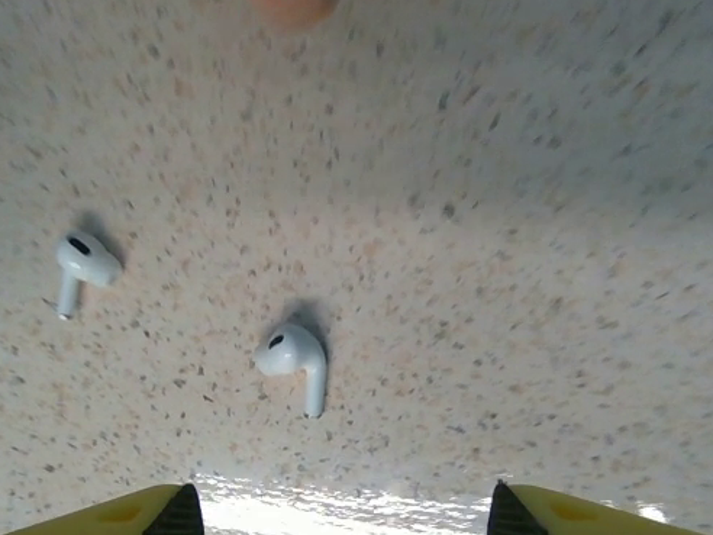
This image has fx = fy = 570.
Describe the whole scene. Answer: Two white earbuds with short stems lie apart on a pale surface covered in brown and grey specks. The yellowish, black-tipped jaws of a gripper show at the bottom corners, with a bright glare between them. Part of a blurry, skin-toned rounded shape shows at the top edge.
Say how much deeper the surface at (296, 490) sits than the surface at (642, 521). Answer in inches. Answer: 4.6 inches
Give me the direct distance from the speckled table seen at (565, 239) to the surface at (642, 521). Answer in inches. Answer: 4.1 inches
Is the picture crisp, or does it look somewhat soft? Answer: It looks somewhat soft, with fine details a little blurred.
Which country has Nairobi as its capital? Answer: Nairobi is the capital of Kenya.
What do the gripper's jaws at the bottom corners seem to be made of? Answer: They seem to be made of yellowish plastic with black, possibly rubbery, tips.
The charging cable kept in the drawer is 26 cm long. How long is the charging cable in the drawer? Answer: 26 cm
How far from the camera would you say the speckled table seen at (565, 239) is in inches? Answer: 6.6 inches
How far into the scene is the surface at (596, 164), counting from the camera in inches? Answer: 6.5 inches
